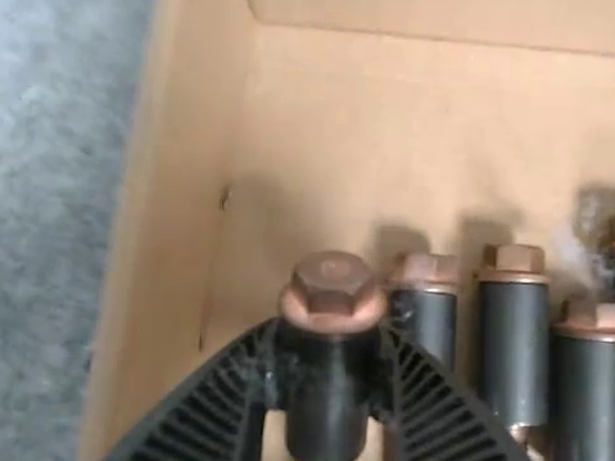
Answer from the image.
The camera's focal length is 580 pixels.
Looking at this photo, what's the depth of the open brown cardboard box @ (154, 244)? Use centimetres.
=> About 13.2 centimeters
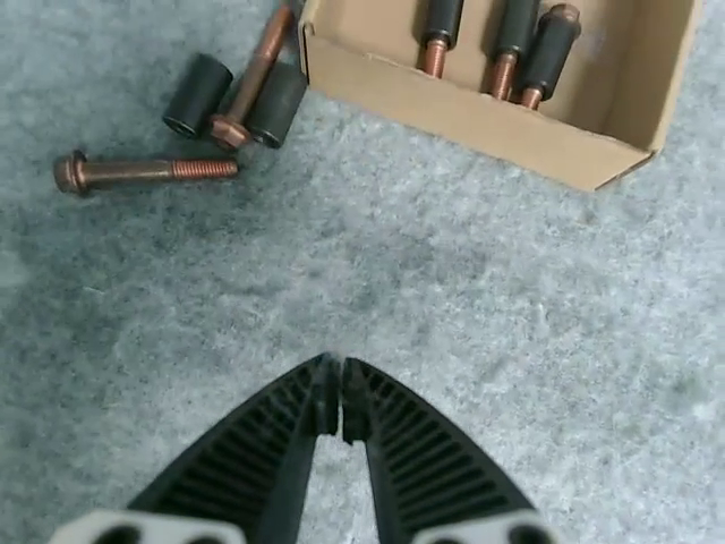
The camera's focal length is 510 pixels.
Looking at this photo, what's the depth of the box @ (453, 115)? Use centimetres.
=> About 22.1 centimeters
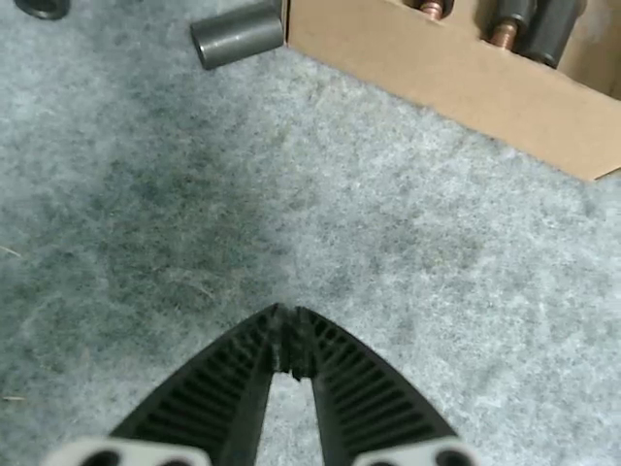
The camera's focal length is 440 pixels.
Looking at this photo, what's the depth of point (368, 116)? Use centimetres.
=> About 18.7 centimeters
